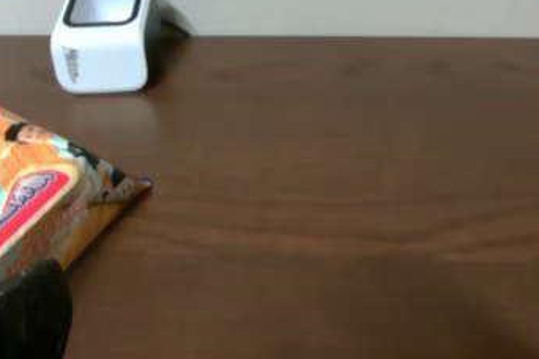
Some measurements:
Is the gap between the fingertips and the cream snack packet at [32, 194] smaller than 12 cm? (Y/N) N
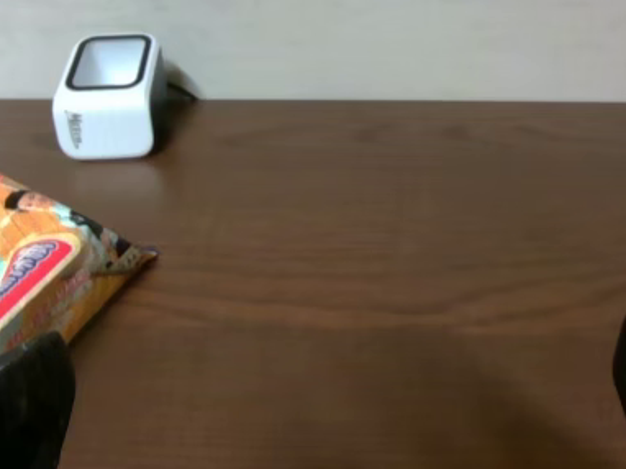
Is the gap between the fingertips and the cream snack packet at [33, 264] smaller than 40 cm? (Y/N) Y
